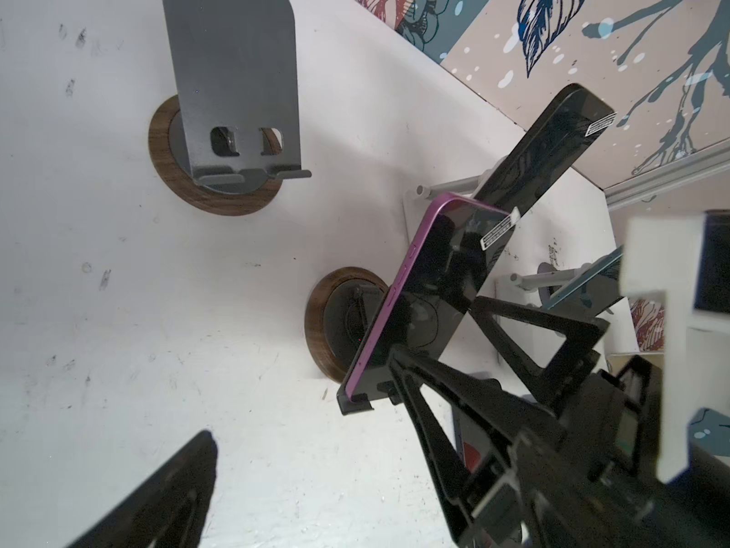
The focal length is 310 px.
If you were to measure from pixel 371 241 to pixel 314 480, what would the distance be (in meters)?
0.188

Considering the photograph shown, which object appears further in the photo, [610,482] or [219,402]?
[219,402]

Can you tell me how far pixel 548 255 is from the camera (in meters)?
0.489

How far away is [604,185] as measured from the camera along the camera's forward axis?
73.3 centimetres

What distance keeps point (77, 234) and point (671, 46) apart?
2.435 ft

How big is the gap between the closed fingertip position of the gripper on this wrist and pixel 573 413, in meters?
0.083

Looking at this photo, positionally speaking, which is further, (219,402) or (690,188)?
(690,188)

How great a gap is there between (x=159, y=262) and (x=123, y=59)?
13.9cm

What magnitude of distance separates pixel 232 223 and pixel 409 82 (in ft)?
0.977

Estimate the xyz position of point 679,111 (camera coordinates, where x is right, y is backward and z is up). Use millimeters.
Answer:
(561, -546, 273)

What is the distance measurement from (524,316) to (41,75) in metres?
0.335

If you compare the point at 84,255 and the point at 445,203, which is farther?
the point at 84,255

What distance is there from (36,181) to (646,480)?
1.015 ft

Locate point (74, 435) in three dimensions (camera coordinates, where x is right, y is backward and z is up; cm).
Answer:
(-15.0, -15.8, -7.8)

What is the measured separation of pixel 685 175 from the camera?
2.108 feet

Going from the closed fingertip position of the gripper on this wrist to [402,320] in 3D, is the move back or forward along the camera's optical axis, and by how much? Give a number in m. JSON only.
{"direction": "forward", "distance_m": 0.092}

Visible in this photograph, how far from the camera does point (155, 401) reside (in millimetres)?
180

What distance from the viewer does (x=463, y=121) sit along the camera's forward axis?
17.43 inches

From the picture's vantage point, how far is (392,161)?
13.32 inches

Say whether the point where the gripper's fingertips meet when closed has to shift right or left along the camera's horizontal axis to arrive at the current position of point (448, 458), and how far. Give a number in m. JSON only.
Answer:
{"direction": "right", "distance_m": 0.039}

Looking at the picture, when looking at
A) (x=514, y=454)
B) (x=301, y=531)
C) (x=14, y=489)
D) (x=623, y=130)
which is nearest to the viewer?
(x=514, y=454)

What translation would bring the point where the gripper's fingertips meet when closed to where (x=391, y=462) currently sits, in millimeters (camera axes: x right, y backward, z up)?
(23, -160, -96)

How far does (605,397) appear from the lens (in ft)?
0.427

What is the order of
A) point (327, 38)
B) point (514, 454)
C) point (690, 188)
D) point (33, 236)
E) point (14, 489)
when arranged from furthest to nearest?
point (690, 188)
point (327, 38)
point (33, 236)
point (14, 489)
point (514, 454)

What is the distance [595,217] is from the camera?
644 millimetres

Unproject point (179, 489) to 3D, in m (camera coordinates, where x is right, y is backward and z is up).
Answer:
(-0.046, -0.077, -0.050)

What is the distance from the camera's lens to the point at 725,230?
0.096 meters
